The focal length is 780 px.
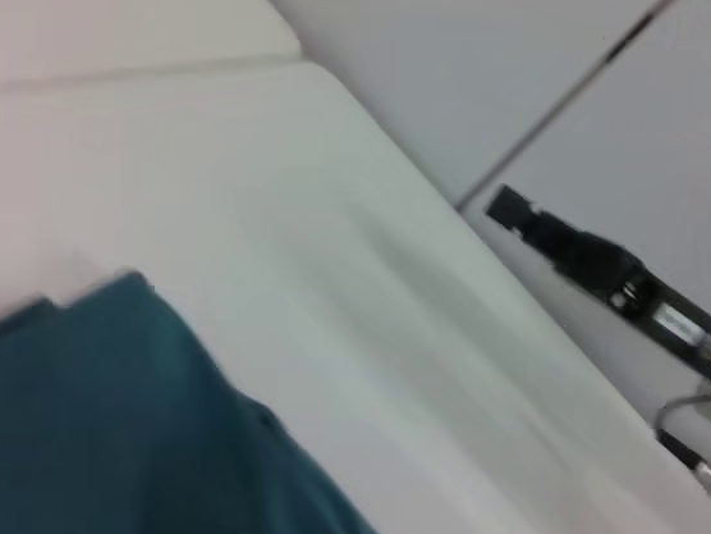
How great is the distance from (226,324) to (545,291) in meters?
0.32

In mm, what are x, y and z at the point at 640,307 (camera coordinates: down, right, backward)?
(21, 148, -410)

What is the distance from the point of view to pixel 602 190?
57.8 centimetres

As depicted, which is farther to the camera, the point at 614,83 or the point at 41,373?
the point at 614,83

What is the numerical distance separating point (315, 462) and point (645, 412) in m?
0.35

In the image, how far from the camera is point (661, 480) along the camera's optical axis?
57.2 centimetres

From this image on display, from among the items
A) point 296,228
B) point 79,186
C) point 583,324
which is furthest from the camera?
point 583,324

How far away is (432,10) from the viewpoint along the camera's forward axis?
59.8 cm

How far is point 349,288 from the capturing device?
484mm

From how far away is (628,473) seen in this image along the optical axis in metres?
0.55

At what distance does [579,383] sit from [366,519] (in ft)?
0.89

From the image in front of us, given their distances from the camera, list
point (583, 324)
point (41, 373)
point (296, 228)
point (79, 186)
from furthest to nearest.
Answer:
point (583, 324) > point (296, 228) > point (79, 186) > point (41, 373)

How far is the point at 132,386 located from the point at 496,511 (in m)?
0.22

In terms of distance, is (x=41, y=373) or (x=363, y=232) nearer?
(x=41, y=373)

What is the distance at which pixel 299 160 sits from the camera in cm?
54.1

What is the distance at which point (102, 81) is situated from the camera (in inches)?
18.18

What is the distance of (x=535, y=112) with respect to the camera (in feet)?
1.92

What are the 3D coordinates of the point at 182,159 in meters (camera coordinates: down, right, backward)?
(-0.064, -0.103, -0.462)

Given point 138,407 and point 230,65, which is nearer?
point 138,407

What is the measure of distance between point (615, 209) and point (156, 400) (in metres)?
0.38

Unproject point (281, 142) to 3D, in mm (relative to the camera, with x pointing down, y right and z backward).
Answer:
(-87, -51, -543)

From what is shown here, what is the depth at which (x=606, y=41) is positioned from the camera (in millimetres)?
542

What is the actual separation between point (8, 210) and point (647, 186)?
1.380ft
